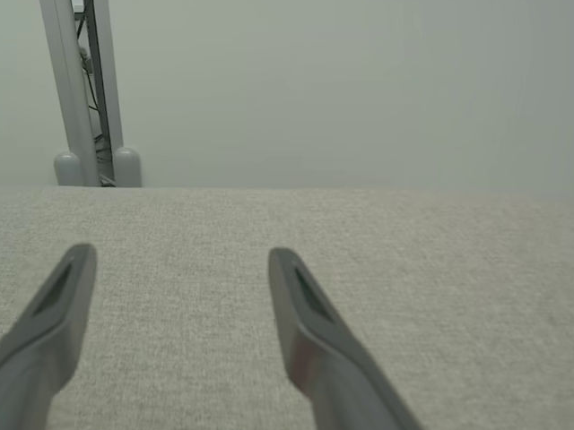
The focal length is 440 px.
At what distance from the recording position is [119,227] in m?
0.241

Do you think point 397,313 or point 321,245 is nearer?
point 397,313

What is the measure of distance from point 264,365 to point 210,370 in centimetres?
2.1

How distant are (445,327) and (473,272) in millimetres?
51

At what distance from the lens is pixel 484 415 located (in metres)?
0.164

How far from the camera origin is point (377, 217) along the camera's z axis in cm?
28.9

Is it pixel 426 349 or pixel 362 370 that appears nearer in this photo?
pixel 362 370

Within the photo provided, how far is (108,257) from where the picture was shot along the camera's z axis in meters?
0.213

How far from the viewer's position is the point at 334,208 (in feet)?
0.965

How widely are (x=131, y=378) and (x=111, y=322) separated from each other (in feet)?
0.106

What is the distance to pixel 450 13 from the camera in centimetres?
57.9

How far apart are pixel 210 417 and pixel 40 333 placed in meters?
0.091

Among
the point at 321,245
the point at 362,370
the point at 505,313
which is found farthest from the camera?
the point at 321,245

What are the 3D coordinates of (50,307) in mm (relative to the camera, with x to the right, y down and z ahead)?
(-46, 17, 75)

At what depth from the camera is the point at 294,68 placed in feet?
1.908

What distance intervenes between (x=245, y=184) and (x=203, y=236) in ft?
1.357

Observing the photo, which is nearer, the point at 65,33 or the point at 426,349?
the point at 426,349

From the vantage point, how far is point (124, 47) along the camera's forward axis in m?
0.535

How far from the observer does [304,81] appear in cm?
59.3

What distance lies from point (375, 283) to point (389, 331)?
1.27 inches

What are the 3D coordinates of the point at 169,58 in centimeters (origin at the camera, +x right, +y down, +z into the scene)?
(-15.0, -19.8, 55.0)

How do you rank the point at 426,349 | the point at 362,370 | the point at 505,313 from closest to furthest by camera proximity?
the point at 362,370 → the point at 426,349 → the point at 505,313

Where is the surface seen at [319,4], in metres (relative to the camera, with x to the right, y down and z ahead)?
(0.032, -0.242, 0.550)
